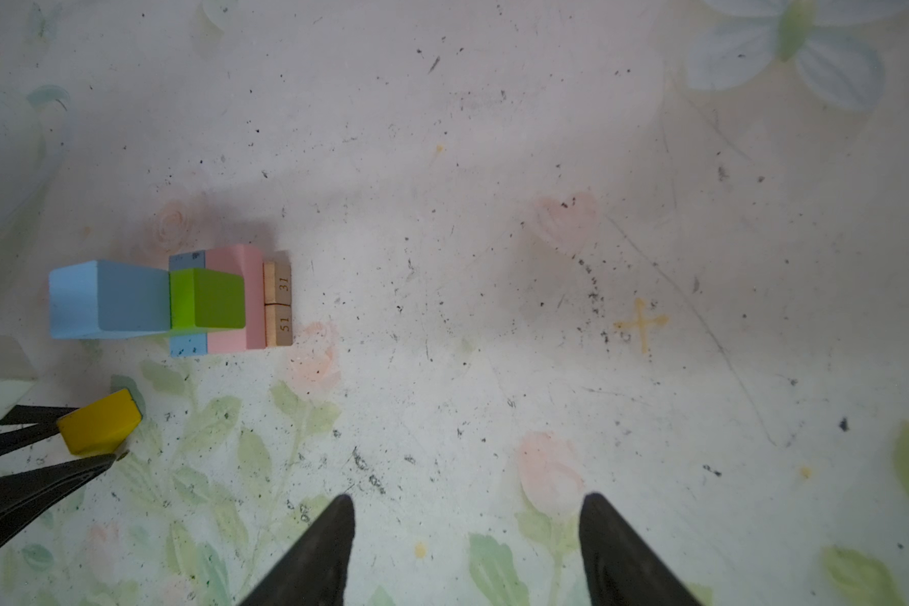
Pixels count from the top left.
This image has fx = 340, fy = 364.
Q: Am I to the right of the blue cube at pixel (x=108, y=298), meaning I should slide left? (yes/no)
A: Yes
Q: To get the tool pointing straight at the pink brick at pixel (x=237, y=258), which way do I go and by how much? Reply in plain English.
A: For a straight-on approach to the pink brick at pixel (x=237, y=258), shift the end effector 13.4 cm to the left and 2.6 cm up.
Q: How far in front of the end effector tip, along its axis, is the green brick at pixel (x=207, y=292)? Reply in plain English.
A: Looking down the gripper's axis, the fingertips are behind the green brick at pixel (x=207, y=292) by 10.6 cm.
Q: Going 25 cm along the direction the fingers point: short of the pink brick at pixel (x=237, y=258) still? (yes/no)
A: No
Q: In the photo, does the green brick at pixel (x=207, y=292) appear to the left of the hand? (yes/no)
A: Yes
Q: How far does the hand have to reach forward to get level with the light blue brick at pixel (x=183, y=345)? Reply in plain English.
A: The remaining forward travel before the fingers are even with the light blue brick at pixel (x=183, y=345) is 12.1 cm.
Q: Along the approach vector, what's the offset from the TCP to the blue cube at pixel (x=108, y=298)? Reply in plain English.
A: Along the tool axis, the blue cube at pixel (x=108, y=298) sits beyond the tool tip by 7.9 cm.
